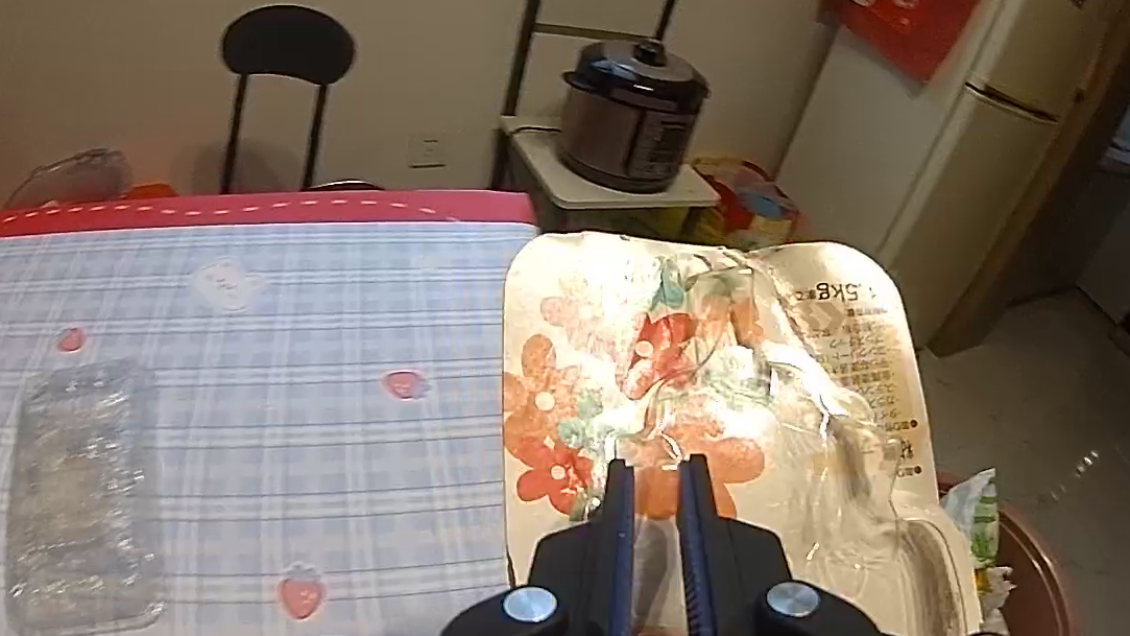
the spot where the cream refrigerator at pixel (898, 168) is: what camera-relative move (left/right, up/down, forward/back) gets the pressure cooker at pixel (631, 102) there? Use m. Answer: right 0.631 metres, down 0.039 metres, forward 0.291 metres
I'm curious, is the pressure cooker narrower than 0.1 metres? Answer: no
